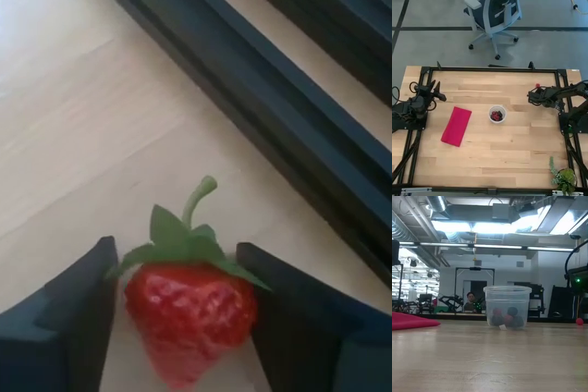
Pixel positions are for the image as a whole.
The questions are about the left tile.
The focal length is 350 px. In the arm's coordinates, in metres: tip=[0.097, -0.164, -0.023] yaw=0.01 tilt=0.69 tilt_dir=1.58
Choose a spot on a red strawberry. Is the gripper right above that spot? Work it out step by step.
Red strawberry: at (189, 311)
Spot straight below the gripper: (184, 257)
Offset right in the image ~ -0.001 m
Offset up in the image ~ -0.016 m
Image right, in the arm's axes = (cos(yaw), sin(yaw)) = (cos(0.01), sin(0.01)) = (1.000, 0.010)
Image up, in the arm's axes = (-sin(yaw), cos(yaw)) = (-0.010, 1.000)
Move = offset right * image right + offset up * image up = -0.001 * (1.000, 0.010) + (-0.016) * (-0.010, 1.000) = (-0.001, -0.016) m
Target = tip + move = (0.097, -0.164) + (-0.001, -0.016) = (0.096, -0.180) m
Length of the move = sqrt((-0.001)**2 + (-0.016)**2) = 0.016 m
Lined up (within 0.02 m)? 0.016 < 0.02, so yes
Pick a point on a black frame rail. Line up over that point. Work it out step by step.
Black frame rail: at (312, 142)
Spot straight below the gripper: (184, 257)
Offset right in the image ~ 0.042 m
Offset up in the image ~ 0.037 m
Image right, in the arm's axes = (cos(yaw), sin(yaw)) = (cos(0.01), sin(0.01)) = (1.000, 0.010)
Image up, in the arm's axes = (-sin(yaw), cos(yaw)) = (-0.010, 1.000)
Move = offset right * image right + offset up * image up = 0.042 * (1.000, 0.010) + 0.037 * (-0.010, 1.000) = (0.042, 0.037) m
Target = tip + move = (0.097, -0.164) + (0.042, 0.037) = (0.139, -0.127) m
Length of the move = sqrt(0.042**2 + 0.037**2) = 0.056 m
Lined up already (within 0.02 m)? 0.056 >= 0.02, so no
